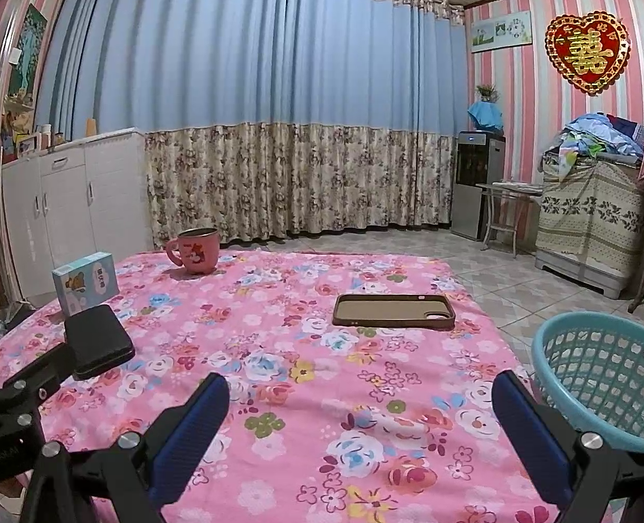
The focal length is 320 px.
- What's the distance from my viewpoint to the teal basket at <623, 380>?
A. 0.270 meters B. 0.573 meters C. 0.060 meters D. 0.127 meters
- A
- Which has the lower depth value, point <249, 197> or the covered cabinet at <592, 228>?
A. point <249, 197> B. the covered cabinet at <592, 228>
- B
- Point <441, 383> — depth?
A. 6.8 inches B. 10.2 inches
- B
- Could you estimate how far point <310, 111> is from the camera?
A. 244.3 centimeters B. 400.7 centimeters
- A
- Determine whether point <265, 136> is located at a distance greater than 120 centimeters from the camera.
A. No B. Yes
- B
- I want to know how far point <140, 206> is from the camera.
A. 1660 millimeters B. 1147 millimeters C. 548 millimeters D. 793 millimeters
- A
